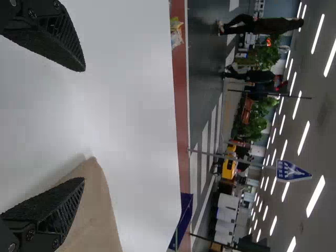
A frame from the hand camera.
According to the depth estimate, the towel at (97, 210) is thirty-eight centimetres from the camera.
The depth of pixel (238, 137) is one thousand eighty centimetres.
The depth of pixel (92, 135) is thirty-six centimetres.
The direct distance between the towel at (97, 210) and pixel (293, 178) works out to three hundred forty centimetres.
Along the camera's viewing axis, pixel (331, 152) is four hundred thirty-three centimetres out.
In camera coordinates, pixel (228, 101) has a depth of seven hundred sixty-three centimetres.
